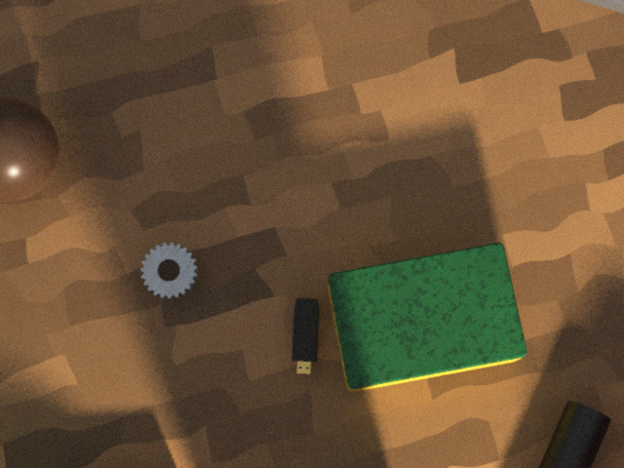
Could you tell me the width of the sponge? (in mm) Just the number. 63
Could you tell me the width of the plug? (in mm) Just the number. 13
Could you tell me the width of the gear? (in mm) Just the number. 30
